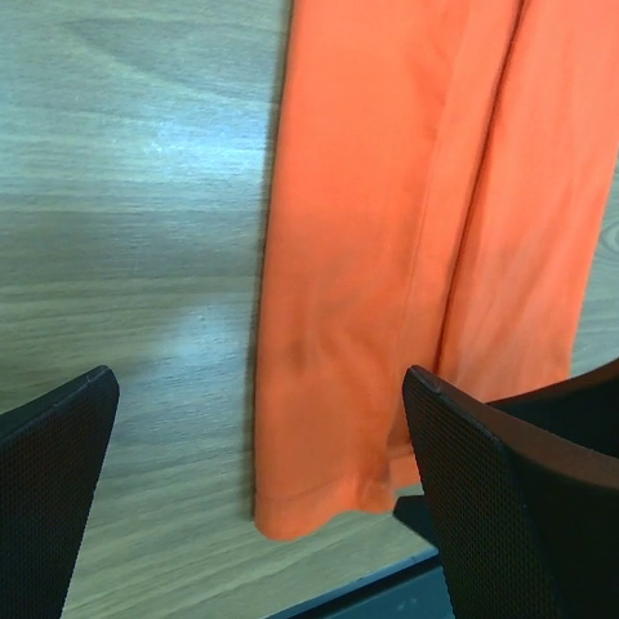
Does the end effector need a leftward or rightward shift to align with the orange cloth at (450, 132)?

Right, I think.

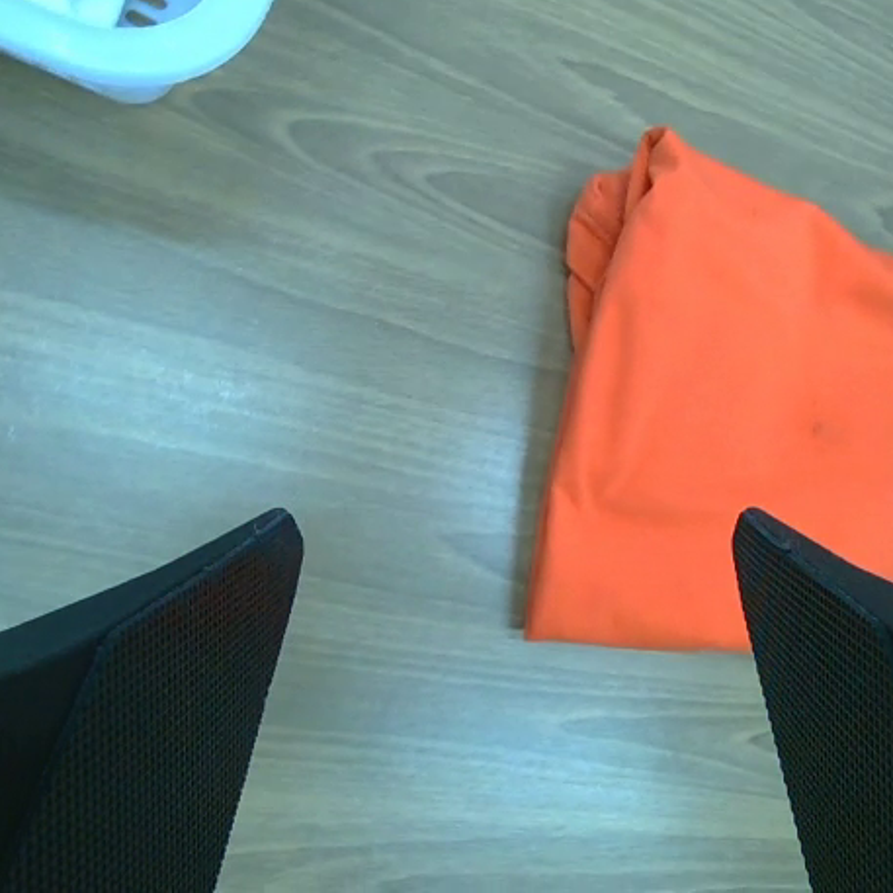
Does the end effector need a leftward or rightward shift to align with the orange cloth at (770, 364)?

Right, I think.

